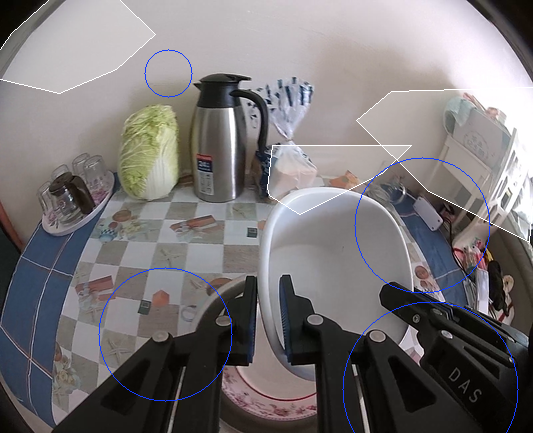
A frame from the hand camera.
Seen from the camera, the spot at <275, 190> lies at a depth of 0.429 metres.
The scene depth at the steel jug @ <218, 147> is 0.375 metres.
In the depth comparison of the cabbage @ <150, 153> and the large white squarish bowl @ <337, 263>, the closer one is the large white squarish bowl.
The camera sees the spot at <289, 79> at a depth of 0.338 metres.
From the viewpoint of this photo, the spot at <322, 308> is 0.152 metres away.
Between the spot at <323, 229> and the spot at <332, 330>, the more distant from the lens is the spot at <323, 229>.
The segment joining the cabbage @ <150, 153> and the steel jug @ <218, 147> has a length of 0.139 metres.
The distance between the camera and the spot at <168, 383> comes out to 0.049 metres.
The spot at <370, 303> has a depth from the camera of 0.135 metres.
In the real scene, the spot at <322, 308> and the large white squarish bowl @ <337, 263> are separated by 0.039 metres, point to point.
